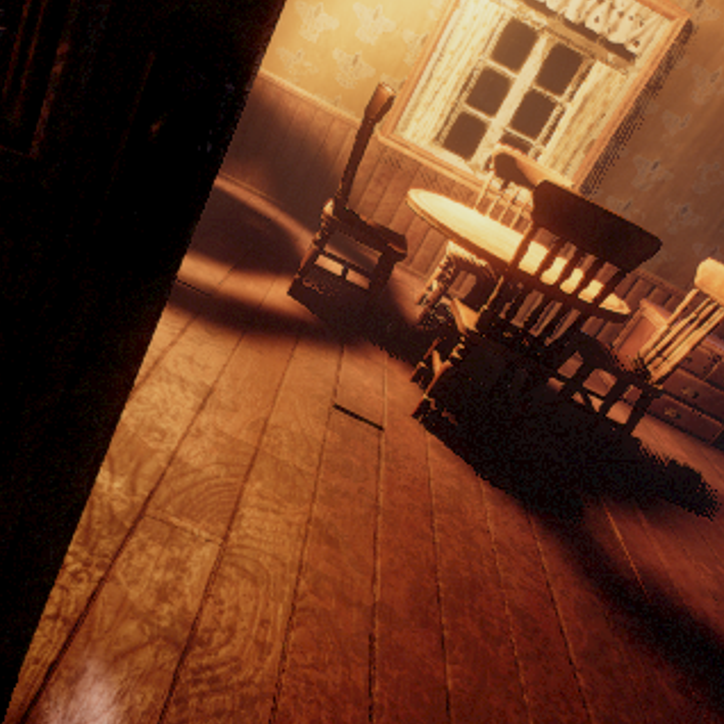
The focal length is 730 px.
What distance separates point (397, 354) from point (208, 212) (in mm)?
1719

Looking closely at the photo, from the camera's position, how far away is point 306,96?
5876 mm

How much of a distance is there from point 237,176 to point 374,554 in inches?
174

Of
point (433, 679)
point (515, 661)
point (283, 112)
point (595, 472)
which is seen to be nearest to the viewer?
point (433, 679)

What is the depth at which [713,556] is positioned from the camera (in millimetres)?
3924

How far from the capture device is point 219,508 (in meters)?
2.18

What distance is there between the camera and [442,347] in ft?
12.8

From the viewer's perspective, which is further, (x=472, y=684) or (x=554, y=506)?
(x=554, y=506)

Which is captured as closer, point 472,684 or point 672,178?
point 472,684

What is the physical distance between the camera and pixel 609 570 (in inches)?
124

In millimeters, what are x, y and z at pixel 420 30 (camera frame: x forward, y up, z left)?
(5744, 2411, -392)

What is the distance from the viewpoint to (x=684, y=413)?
600cm

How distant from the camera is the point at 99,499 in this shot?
1.94 meters

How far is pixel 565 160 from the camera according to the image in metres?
5.99

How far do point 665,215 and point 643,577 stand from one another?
375cm

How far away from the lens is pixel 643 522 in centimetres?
381

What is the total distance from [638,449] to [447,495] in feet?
8.06

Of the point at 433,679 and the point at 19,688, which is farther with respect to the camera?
the point at 433,679

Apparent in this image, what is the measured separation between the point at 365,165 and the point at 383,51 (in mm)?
810

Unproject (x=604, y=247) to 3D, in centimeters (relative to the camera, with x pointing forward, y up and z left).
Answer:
(323, 46, -99)

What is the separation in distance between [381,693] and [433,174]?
4.84 metres

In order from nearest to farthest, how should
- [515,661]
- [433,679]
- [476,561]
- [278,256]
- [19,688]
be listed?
[19,688], [433,679], [515,661], [476,561], [278,256]

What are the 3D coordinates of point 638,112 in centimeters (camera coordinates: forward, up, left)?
(591, 182, -202)
